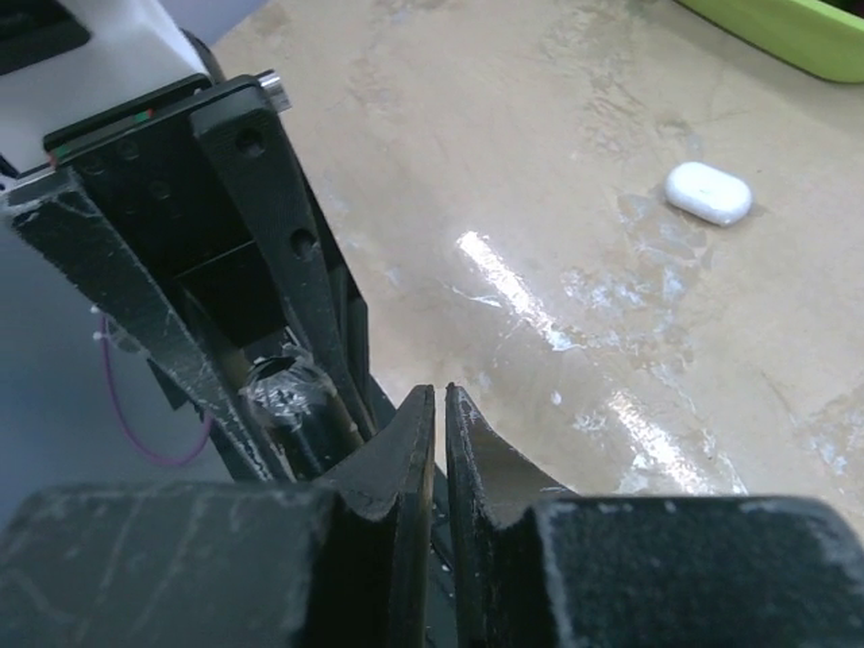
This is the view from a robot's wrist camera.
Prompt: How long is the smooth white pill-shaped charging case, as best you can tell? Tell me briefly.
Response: Physically, the smooth white pill-shaped charging case is about 7 centimeters in length.

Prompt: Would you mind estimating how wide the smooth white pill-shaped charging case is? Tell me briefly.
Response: The real width of the smooth white pill-shaped charging case is roughly 4 centimeters.

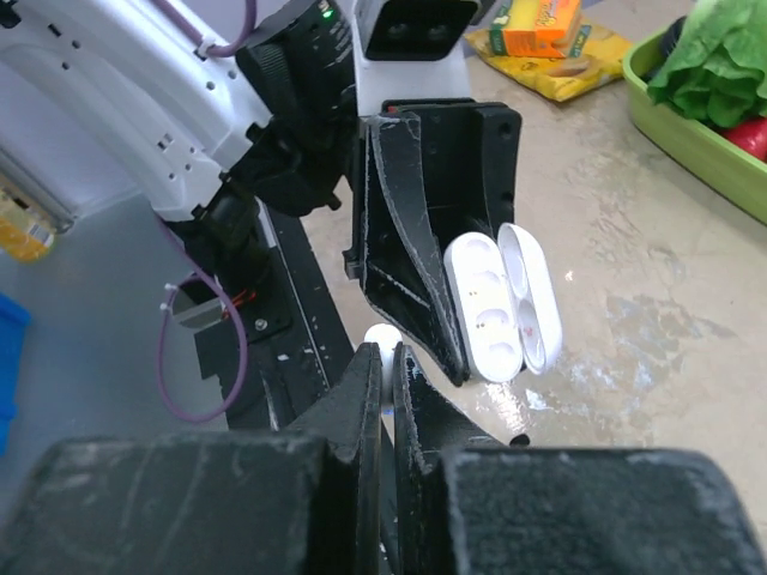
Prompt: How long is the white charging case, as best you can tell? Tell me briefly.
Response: Physically, the white charging case is about 6 centimeters in length.

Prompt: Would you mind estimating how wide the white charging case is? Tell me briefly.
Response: The real width of the white charging case is roughly 4 centimeters.

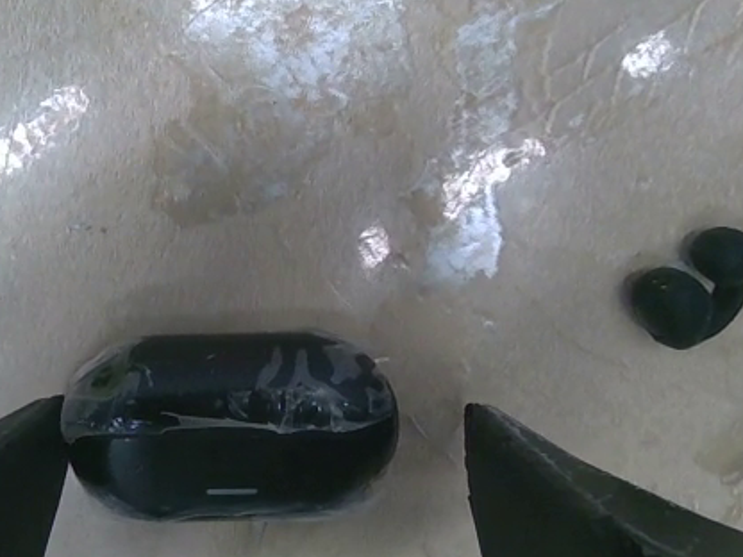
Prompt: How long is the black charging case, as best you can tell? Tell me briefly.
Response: Physically, the black charging case is about 6 centimeters in length.

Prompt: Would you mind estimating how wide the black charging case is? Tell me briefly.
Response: The real width of the black charging case is roughly 4 centimeters.

